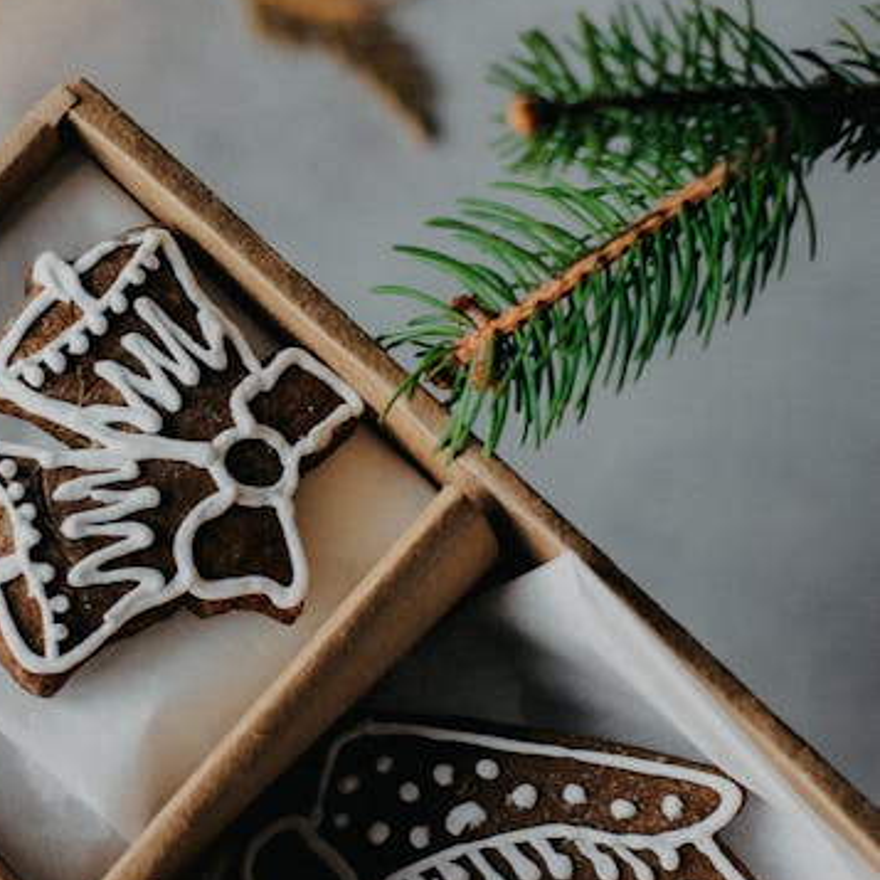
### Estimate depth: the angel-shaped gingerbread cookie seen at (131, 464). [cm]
44.6 cm

